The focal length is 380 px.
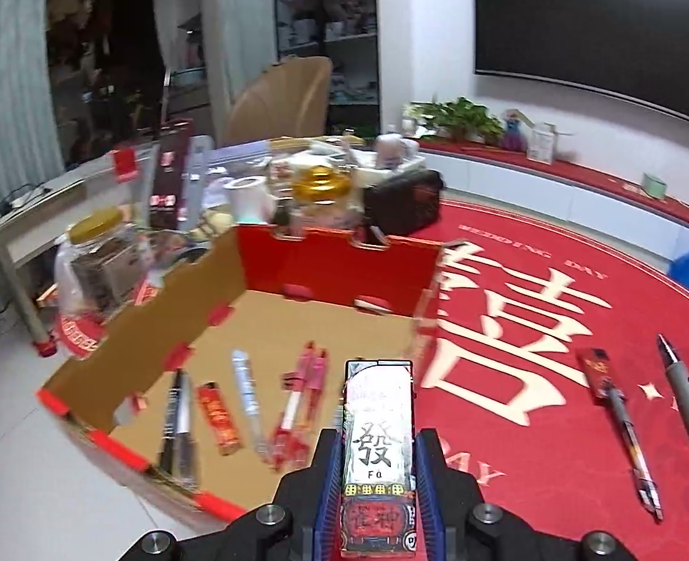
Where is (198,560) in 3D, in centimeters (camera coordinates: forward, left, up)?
(6.1, 3.3, -5.7)

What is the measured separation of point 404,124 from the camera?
2.127 metres

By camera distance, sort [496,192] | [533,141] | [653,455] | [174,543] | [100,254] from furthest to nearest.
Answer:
[496,192] > [533,141] > [100,254] > [653,455] > [174,543]

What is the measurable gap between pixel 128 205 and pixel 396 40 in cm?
192.5

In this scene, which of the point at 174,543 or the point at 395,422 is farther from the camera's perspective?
the point at 395,422

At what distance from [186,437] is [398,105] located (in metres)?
2.239

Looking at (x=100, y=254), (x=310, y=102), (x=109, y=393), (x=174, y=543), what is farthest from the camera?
(x=310, y=102)

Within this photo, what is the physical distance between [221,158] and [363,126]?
180.9cm

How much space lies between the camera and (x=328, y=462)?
96 mm

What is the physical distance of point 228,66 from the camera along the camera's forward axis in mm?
2260

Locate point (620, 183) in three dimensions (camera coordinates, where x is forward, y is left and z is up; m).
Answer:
(1.446, -1.292, 0.531)

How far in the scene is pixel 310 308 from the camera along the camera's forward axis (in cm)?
42.6

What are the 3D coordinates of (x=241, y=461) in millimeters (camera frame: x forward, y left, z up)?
(256, 80, -132)

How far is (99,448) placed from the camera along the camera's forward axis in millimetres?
176

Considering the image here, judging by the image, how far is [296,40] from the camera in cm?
229.1

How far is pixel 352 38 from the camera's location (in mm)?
1987

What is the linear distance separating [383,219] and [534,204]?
1438mm

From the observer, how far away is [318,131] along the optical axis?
1.414 metres

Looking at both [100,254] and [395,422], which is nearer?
[395,422]

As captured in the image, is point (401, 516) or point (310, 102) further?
point (310, 102)

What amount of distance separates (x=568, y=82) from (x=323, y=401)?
1.886m

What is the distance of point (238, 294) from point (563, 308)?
0.392 meters

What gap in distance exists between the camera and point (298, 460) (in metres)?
0.253
